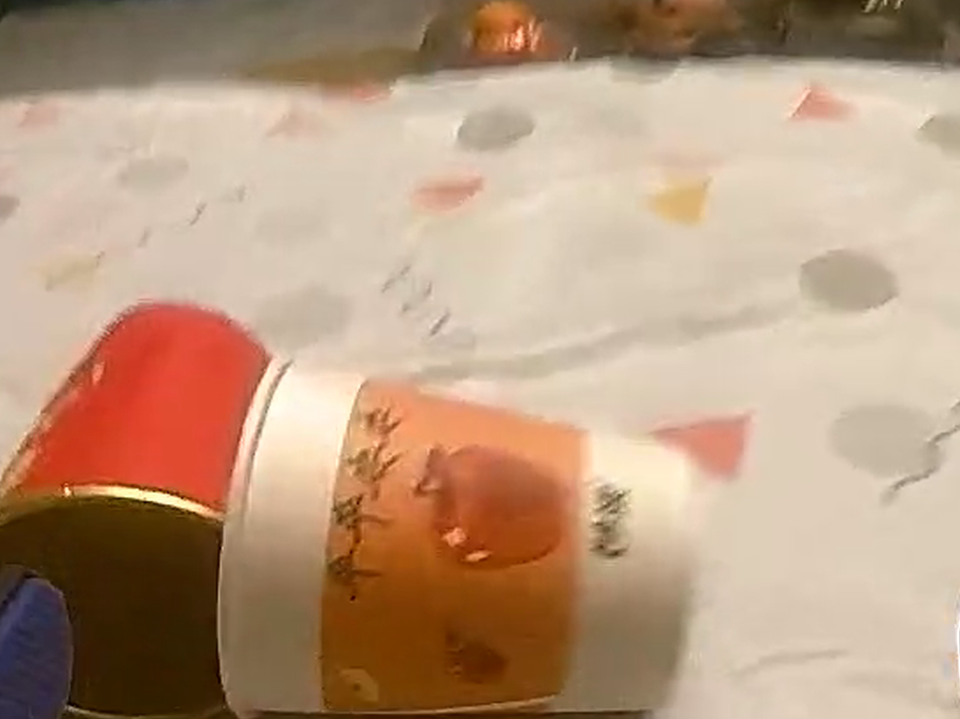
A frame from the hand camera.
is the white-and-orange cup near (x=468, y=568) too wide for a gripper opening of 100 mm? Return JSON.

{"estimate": false}

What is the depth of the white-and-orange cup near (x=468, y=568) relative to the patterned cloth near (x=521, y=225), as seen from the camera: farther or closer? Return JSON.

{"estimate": "closer"}

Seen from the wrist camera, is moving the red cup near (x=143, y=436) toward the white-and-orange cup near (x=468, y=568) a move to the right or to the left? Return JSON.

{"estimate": "right"}

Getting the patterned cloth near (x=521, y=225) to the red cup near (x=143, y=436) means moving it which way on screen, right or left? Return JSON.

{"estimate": "left"}

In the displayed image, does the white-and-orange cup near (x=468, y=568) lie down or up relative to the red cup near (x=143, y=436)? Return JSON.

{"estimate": "down"}

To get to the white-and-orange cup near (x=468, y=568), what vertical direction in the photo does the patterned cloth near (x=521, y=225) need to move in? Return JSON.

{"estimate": "down"}

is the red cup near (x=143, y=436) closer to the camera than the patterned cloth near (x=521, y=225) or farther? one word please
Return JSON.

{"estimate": "closer"}

